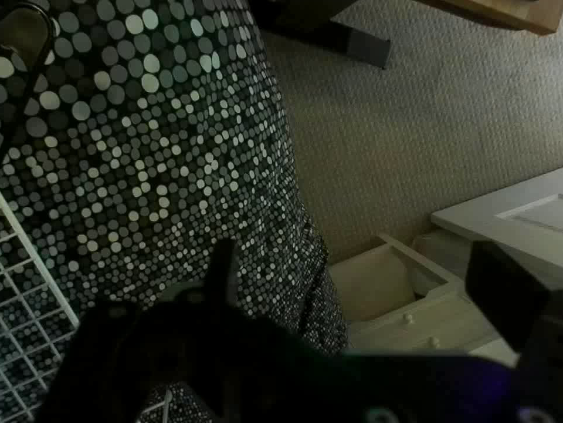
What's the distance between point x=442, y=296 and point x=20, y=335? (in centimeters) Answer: Around 84.9 centimeters.
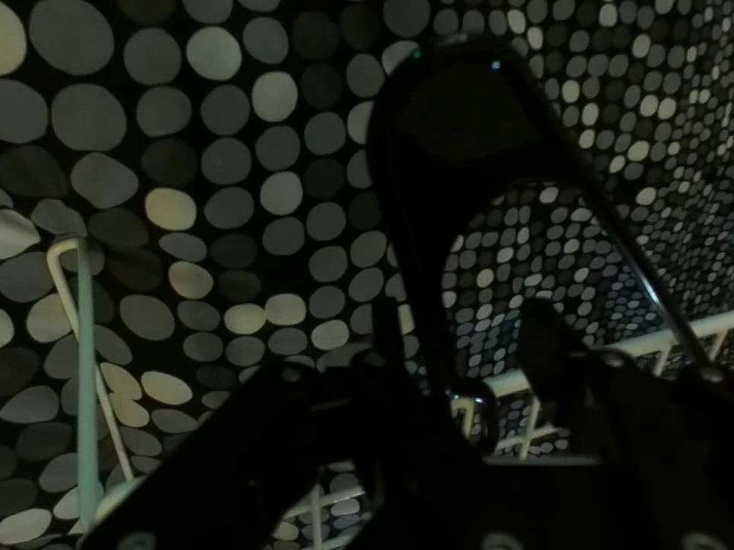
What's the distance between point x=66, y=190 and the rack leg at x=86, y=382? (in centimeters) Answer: Around 9.5 centimeters.
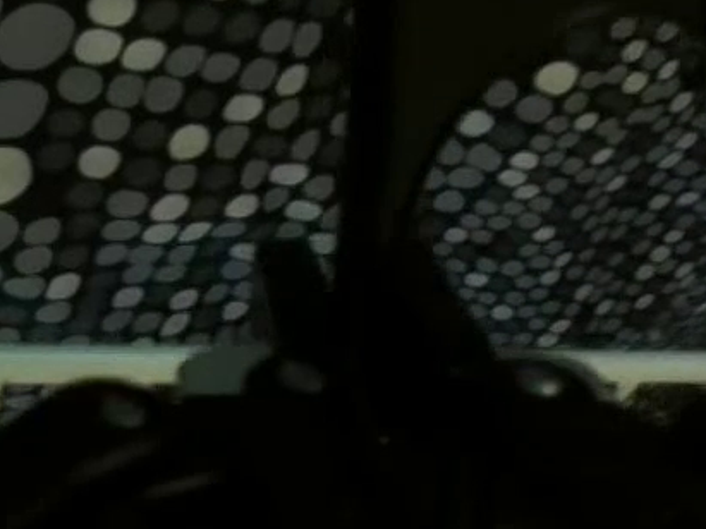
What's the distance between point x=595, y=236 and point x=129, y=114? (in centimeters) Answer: Around 19.9 centimeters.
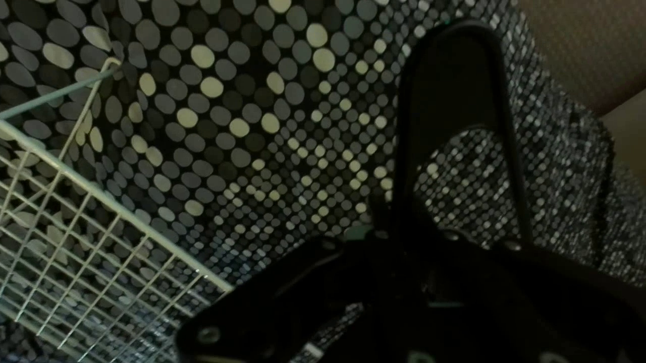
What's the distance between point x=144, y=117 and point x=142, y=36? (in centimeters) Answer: Around 8.7 centimeters.
